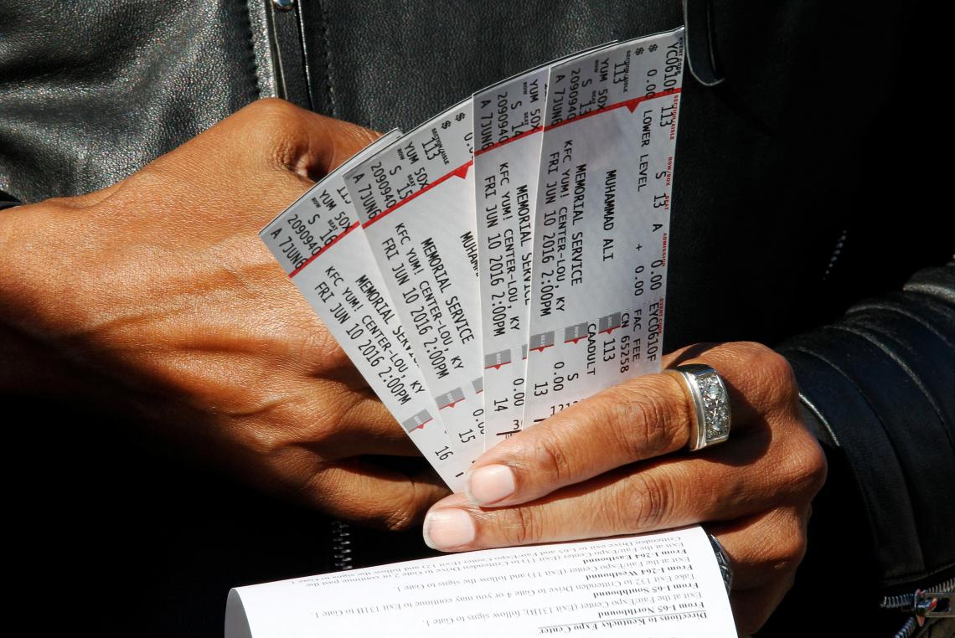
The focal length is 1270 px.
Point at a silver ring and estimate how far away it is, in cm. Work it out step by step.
Location: (706, 404)
Endpoints: (696, 363), (714, 445)
Size in the image = √((714 - 696)² + (445 - 363)²) = 84 px
Actual size ≈ 2.8 cm
Depth = focal length × actual size / size in the image = 1270 × 2.8 / 84 = 42.3 cm
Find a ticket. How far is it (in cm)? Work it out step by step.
Location: (601, 219)
Endpoints: (572, 403), (629, 42)
Size in the image = √((629 - 572)² + (403 - 42)²) = 365 px
Actual size ≈ 11.7 cm
Depth = focal length × actual size / size in the image = 1270 × 11.7 / 365 = 40.7 cm
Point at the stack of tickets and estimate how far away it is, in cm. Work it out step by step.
Location: (502, 249)
Endpoints: (368, 379), (681, 69)
Size in the image = √((681 - 368)² + (379 - 69)²) = 441 px
Actual size ≈ 13.8 cm
Depth = focal length × actual size / size in the image = 1270 × 13.8 / 441 = 39.7 cm
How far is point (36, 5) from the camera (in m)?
0.48
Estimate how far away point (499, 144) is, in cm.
37.8
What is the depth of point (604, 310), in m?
0.42
